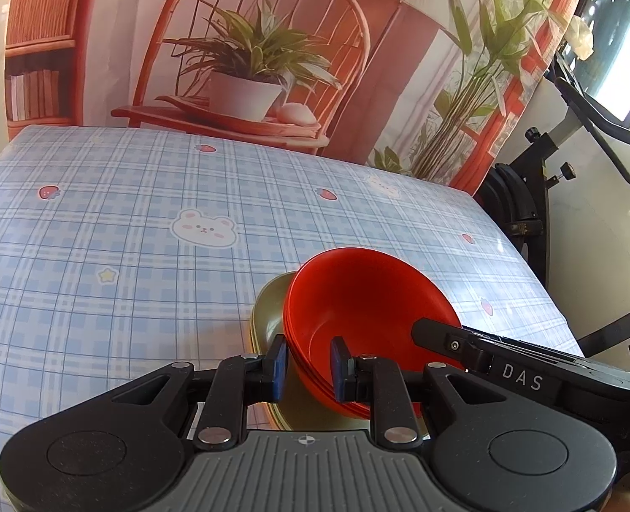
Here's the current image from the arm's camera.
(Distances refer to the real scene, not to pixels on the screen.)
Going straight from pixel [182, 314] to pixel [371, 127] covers 56.6 centimeters.
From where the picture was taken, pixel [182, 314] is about 21.2 centimeters away.
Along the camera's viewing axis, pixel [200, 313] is 21.9 centimeters out.
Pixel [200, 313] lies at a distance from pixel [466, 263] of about 35.5 centimeters.
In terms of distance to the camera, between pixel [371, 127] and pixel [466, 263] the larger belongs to pixel [371, 127].
